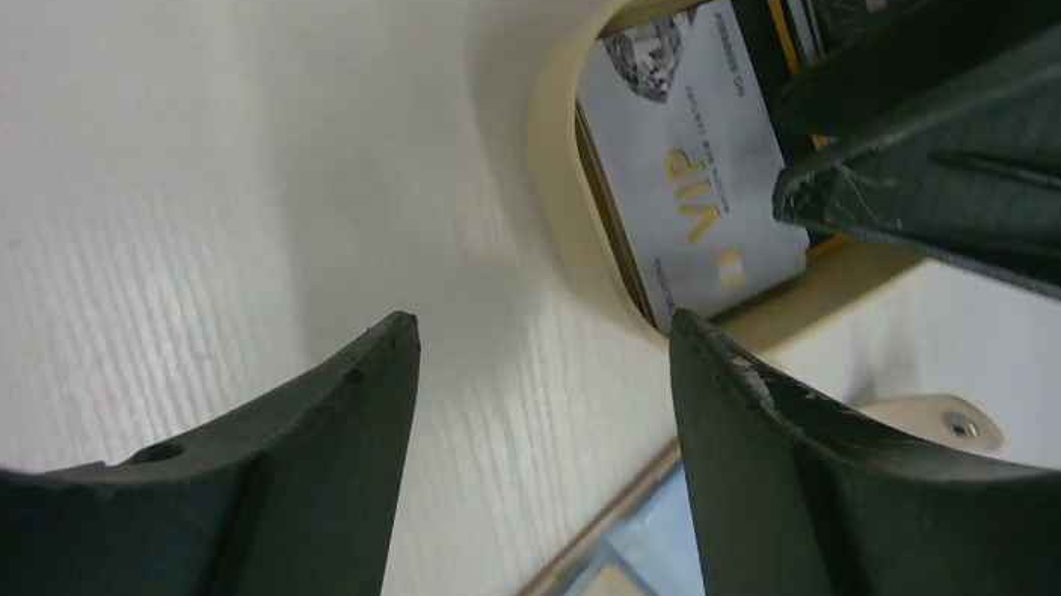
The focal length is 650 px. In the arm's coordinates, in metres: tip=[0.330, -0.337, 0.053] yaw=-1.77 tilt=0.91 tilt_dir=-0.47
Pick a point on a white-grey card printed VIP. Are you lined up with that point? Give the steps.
White-grey card printed VIP: at (670, 95)
Where the gripper would land, going straight down: (495, 306)
Error right in the picture ≈ 0.046 m
Error up in the picture ≈ 0.060 m
Picture right, in the arm's axes = (cos(yaw), sin(yaw)) = (cos(-1.77), sin(-1.77)) = (-0.198, -0.980)
Picture up, in the arm's axes = (-sin(yaw), cos(yaw)) = (0.980, -0.198)
Move = error right × picture right + error up × picture up = 0.046 × (-0.198, -0.980) + 0.060 × (0.980, -0.198) = (0.050, -0.057) m
New position = tip + move = (0.330, -0.337) + (0.050, -0.057) = (0.380, -0.394) m
Distance to move = √(0.050² + (-0.057)²) = 0.076 m
Lined up (within 0.02 m)? 0.076 ≥ 0.02, so no
